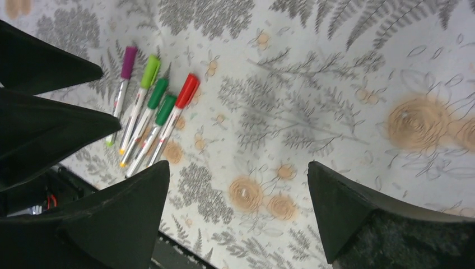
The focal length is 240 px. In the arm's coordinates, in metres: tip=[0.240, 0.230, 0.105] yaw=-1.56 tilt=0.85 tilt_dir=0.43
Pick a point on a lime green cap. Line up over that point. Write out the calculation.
Lime green cap: at (152, 67)
Spot straight below the gripper: (283, 142)
Offset right in the image ≈ -0.157 m
Offset up in the image ≈ 0.083 m
Image right, in the arm's axes = (cos(yaw), sin(yaw)) = (cos(-1.56), sin(-1.56)) = (0.011, -1.000)
Image up, in the arm's axes = (-sin(yaw), cos(yaw)) = (1.000, 0.011)
Move = offset right × image right + offset up × image up = -0.157 × (0.011, -1.000) + 0.083 × (1.000, 0.011) = (0.081, 0.158) m
Goal = tip + move = (0.240, 0.230) + (0.081, 0.158) = (0.321, 0.388) m
Distance to move = √(0.081² + 0.158²) = 0.178 m
Lined up before moving (within 0.02 m)? 0.178 ≥ 0.02, so no
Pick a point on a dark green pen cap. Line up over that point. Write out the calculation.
Dark green pen cap: at (162, 83)
Spot straight below the gripper: (283, 142)
Offset right in the image ≈ -0.143 m
Offset up in the image ≈ 0.063 m
Image right, in the arm's axes = (cos(yaw), sin(yaw)) = (cos(-1.56), sin(-1.56)) = (0.011, -1.000)
Image up, in the arm's axes = (-sin(yaw), cos(yaw)) = (1.000, 0.011)
Move = offset right × image right + offset up × image up = -0.143 × (0.011, -1.000) + 0.063 × (1.000, 0.011) = (0.061, 0.144) m
Goal = tip + move = (0.240, 0.230) + (0.061, 0.144) = (0.301, 0.374) m
Distance to move = √(0.061² + 0.144²) = 0.156 m
Lined up before moving (within 0.02 m)? 0.156 ≥ 0.02, so no
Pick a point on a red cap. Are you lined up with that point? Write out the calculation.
Red cap: at (192, 83)
Spot straight below the gripper: (283, 142)
Offset right in the image ≈ -0.101 m
Offset up in the image ≈ 0.061 m
Image right, in the arm's axes = (cos(yaw), sin(yaw)) = (cos(-1.56), sin(-1.56)) = (0.011, -1.000)
Image up, in the arm's axes = (-sin(yaw), cos(yaw)) = (1.000, 0.011)
Move = offset right × image right + offset up × image up = -0.101 × (0.011, -1.000) + 0.061 × (1.000, 0.011) = (0.060, 0.102) m
Goal = tip + move = (0.240, 0.230) + (0.060, 0.102) = (0.300, 0.332) m
Distance to move = √(0.060² + 0.102²) = 0.118 m
Lined up (within 0.02 m)? 0.118 ≥ 0.02, so no
